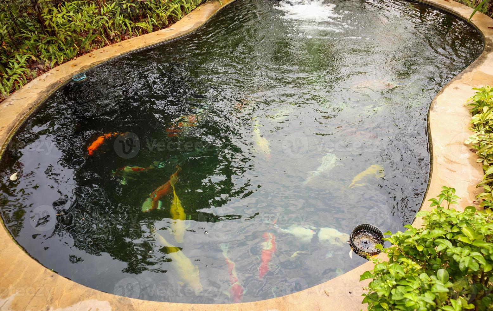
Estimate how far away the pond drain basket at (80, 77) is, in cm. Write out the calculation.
Opposite edges: (72, 80), (86, 75)
True size ≈ 34.1 cm
Size in the image = √((86 − 72)² + (80 − 75)²) = 15 px
Focal length ≈ 260 px
Distance from the camera = focal length × true size ÷ size in the image = 260 × 34.1 ÷ 15 = 591.1 cm
